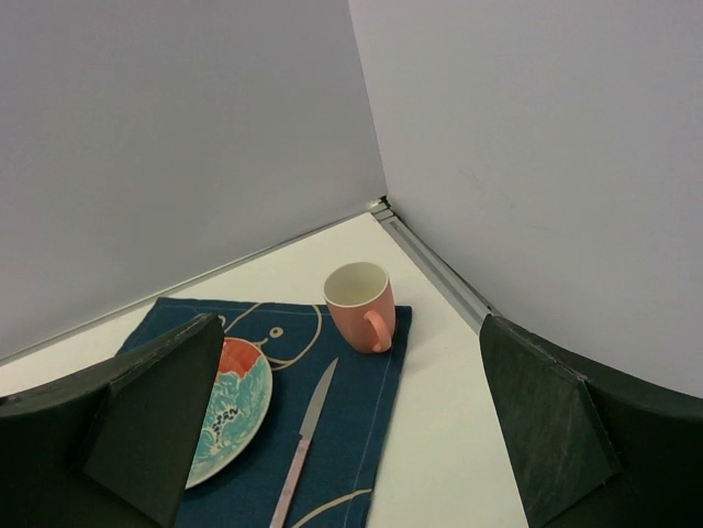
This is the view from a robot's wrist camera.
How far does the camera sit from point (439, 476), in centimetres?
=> 42.2cm
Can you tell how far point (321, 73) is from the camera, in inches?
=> 27.1in
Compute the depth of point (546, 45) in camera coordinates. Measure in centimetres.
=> 33.3cm
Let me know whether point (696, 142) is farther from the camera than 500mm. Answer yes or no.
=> no
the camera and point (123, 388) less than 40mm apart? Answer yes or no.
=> no
